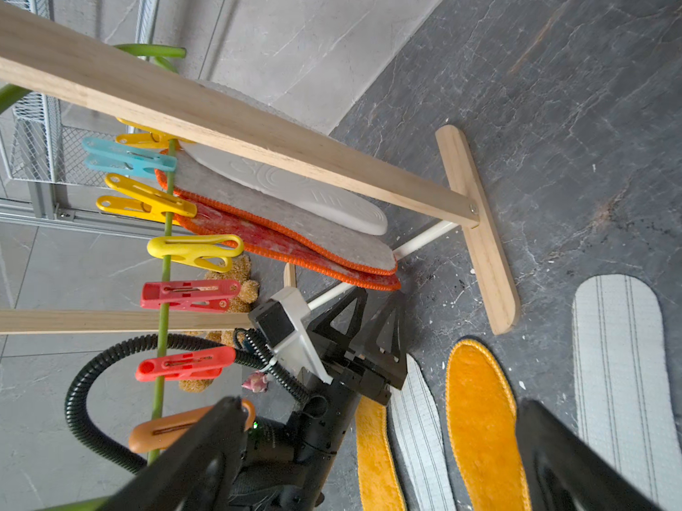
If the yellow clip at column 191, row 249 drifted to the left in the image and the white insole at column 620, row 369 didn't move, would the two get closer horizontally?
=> no
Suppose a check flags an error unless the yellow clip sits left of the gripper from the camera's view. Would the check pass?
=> yes
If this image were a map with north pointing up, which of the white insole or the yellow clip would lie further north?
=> the yellow clip
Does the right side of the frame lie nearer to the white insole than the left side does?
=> yes
